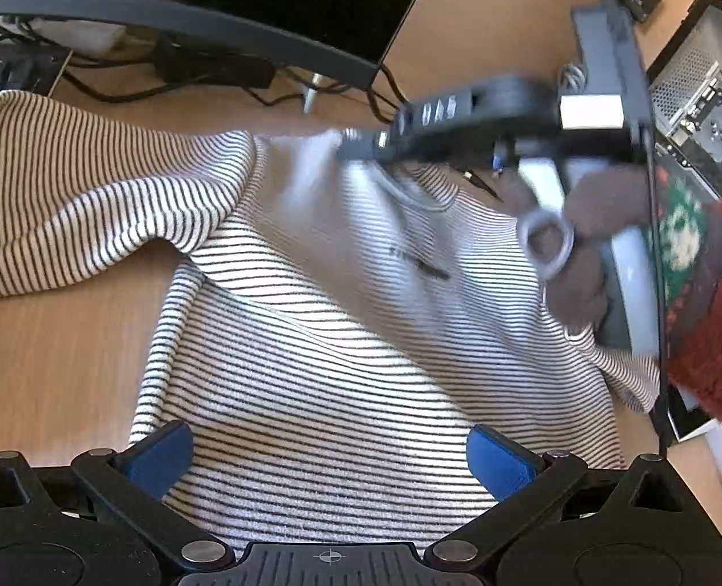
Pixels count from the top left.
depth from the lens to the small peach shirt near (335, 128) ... small peach shirt not visible
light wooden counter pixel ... (42, 358)
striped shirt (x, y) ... (327, 358)
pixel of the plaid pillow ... not found
